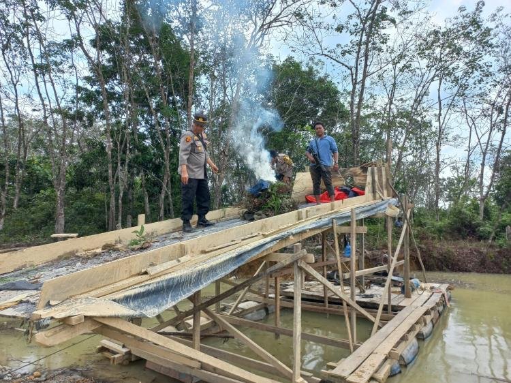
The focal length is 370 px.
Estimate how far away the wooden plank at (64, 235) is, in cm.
418.4
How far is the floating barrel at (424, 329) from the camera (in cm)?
648.8
